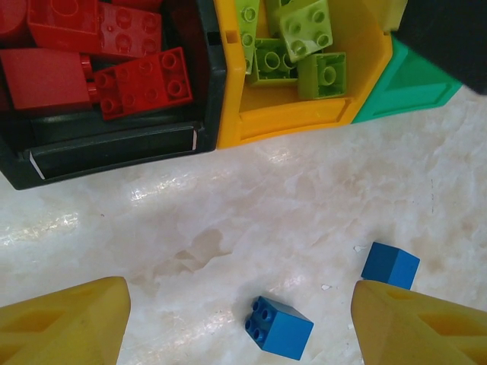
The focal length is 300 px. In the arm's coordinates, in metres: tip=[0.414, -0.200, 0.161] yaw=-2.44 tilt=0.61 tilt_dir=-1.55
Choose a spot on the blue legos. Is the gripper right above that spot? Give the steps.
Blue legos: pixel (279, 328)
Going straight down, the gripper lands at: (162, 231)
Gap right in the image: about 0.084 m
Gap up in the image: about -0.076 m
Image right, in the arm's axes = (cos(yaw), sin(yaw)) = (cos(-2.44), sin(-2.44)) = (-0.764, -0.645)
Image up, in the arm's axes = (-sin(yaw), cos(yaw)) = (0.645, -0.764)
Move = gap right * image right + gap up * image up = 0.084 * (-0.764, -0.645) + (-0.076) * (0.645, -0.764) = (-0.113, 0.004) m
Goal = tip + move = (0.414, -0.200) + (-0.113, 0.004) = (0.301, -0.196) m
Distance to move = sqrt((-0.113)^2 + 0.004^2) = 0.113 m
Lined up (within 0.02 m)? 0.113 >= 0.02, so no
